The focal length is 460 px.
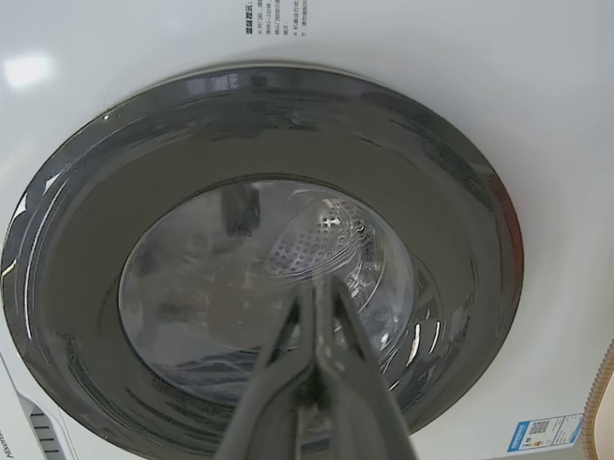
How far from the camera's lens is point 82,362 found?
487 mm

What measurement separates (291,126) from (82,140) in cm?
17.4

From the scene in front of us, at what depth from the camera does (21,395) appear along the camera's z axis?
1.872 ft

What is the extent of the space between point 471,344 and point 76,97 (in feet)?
1.536

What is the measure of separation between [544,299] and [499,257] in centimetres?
13.6

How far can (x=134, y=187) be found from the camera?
40.0cm

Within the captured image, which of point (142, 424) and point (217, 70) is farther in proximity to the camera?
point (142, 424)

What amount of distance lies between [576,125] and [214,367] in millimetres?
493

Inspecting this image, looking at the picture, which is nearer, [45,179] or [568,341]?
[45,179]

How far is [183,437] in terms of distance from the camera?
22.00 inches

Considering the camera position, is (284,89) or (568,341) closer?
(284,89)

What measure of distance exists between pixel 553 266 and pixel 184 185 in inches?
16.44

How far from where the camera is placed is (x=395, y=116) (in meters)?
0.395

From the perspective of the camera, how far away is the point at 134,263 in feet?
1.510

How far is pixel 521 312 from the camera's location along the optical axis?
1.784 ft

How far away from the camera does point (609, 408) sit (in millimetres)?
486

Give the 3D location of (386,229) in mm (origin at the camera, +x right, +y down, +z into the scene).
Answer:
(82, 0, 473)

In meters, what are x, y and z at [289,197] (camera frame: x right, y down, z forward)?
(-0.019, -0.034, 0.489)

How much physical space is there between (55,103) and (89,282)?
0.562 ft

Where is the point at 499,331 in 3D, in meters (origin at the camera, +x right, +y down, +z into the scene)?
(0.207, 0.110, 0.488)

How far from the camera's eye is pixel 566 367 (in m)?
0.586
